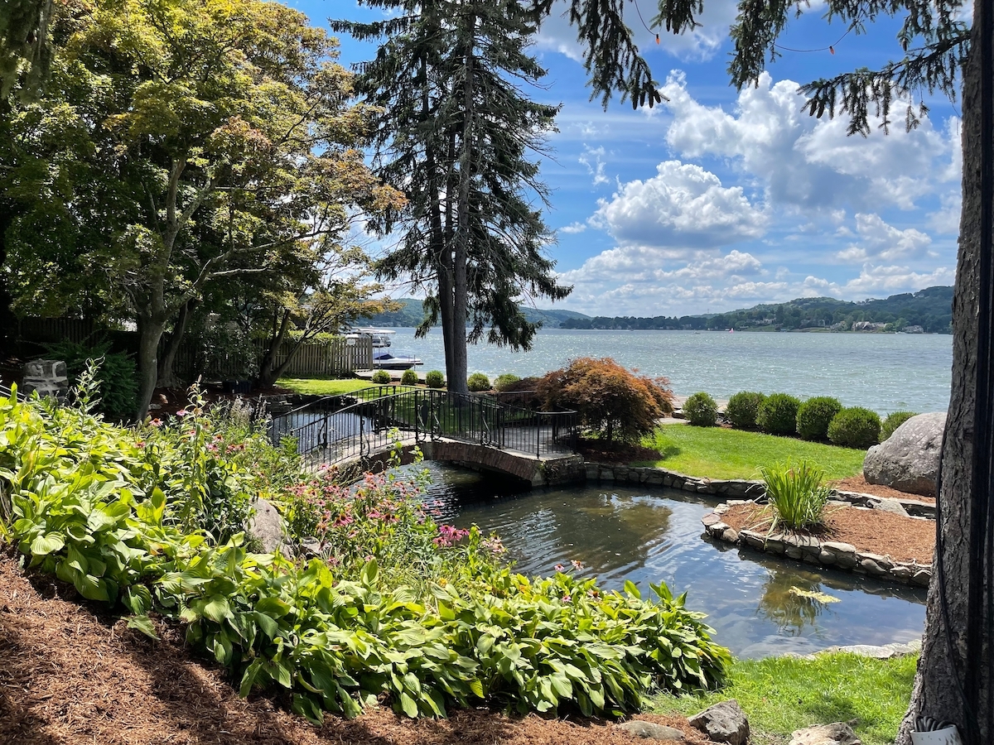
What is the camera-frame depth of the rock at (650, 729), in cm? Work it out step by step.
Edges: (618, 724), (684, 737)
Real span across the line of sight: about 34.8 cm
Span in pixels = sqrt((684 - 618)^2 + (737 - 724)^2) = 67 px
Focal length: about 610 px
Depth = focal length * real span / span in pixels = 610 * 34.8 / 67 = 316.8 cm
